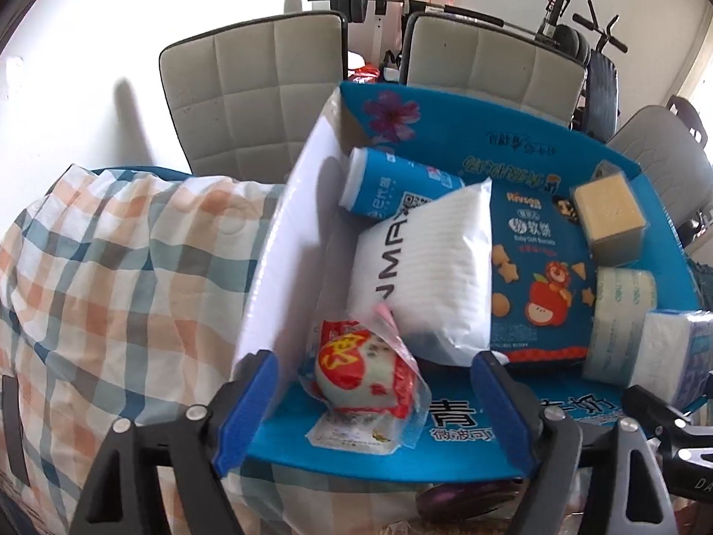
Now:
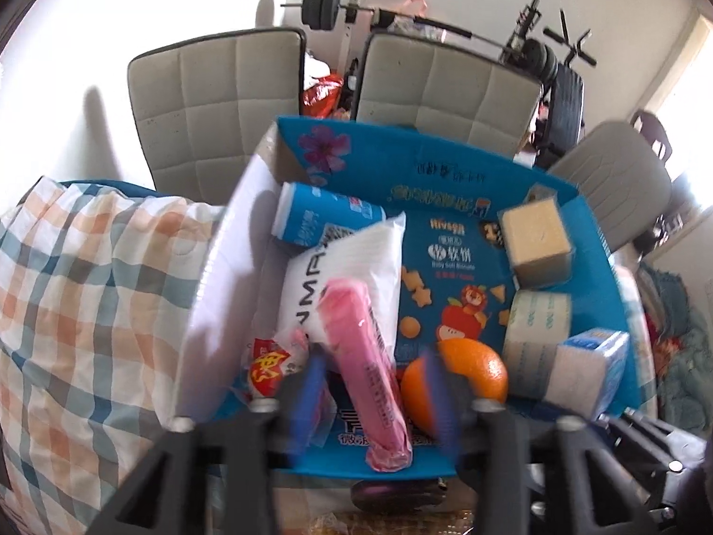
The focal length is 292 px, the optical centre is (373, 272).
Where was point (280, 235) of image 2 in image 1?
[350, 205]
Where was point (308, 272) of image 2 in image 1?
[387, 242]
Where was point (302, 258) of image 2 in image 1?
[376, 229]
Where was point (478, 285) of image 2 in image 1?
[561, 261]
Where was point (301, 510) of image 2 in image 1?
[362, 517]
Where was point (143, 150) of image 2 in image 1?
[180, 140]
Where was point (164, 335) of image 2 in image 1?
[210, 320]
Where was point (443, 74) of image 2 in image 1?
[489, 56]
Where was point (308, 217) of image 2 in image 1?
[385, 184]
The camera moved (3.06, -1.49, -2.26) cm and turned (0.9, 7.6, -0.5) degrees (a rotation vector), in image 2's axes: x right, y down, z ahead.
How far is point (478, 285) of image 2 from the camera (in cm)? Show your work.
In image 1: (561, 261)
Lens distortion: too large to triangulate
Depth by eye ≈ 23.2 cm
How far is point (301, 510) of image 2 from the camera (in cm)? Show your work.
In image 1: (362, 517)
Lens distortion: too large to triangulate
Depth by eye ≈ 17.6 cm
